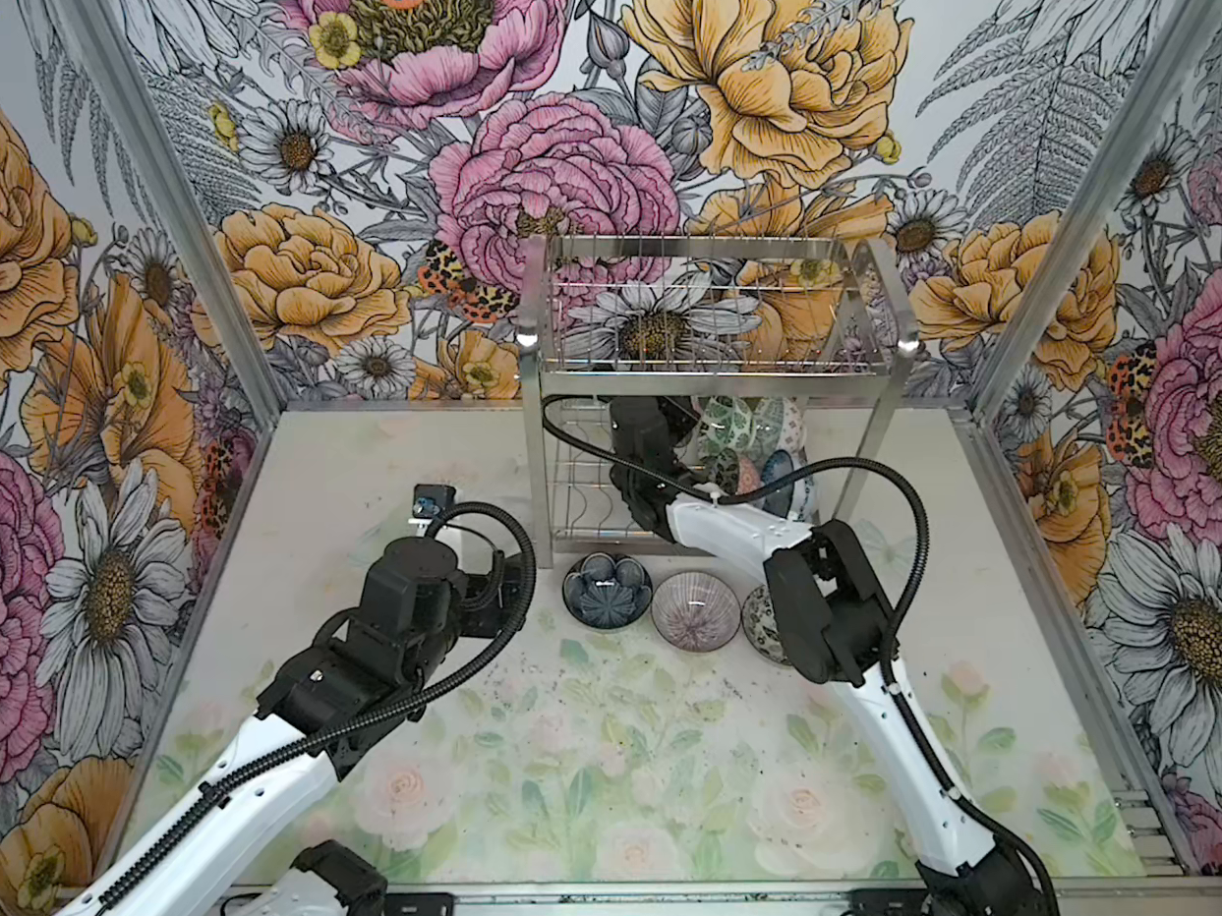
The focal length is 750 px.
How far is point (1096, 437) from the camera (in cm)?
101.5
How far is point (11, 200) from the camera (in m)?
0.710
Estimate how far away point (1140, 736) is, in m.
0.937
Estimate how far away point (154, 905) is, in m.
0.424
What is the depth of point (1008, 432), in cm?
122.7
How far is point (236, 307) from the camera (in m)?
1.093
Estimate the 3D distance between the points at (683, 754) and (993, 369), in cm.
80.5
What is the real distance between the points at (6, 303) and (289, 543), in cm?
45.4
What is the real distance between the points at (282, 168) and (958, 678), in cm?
107.3
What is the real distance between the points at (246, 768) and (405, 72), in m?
0.764
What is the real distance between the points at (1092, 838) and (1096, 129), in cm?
84.5
